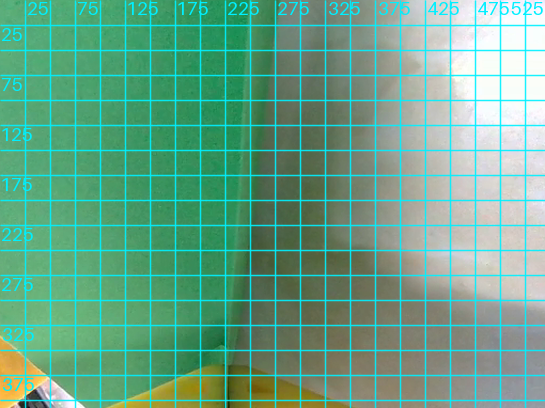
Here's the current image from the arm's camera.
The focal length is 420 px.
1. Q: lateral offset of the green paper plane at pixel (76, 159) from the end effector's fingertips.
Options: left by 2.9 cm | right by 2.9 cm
left by 2.9 cm
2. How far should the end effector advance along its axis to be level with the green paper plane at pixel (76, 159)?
0.9 cm
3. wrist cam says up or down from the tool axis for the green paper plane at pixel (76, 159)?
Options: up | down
up
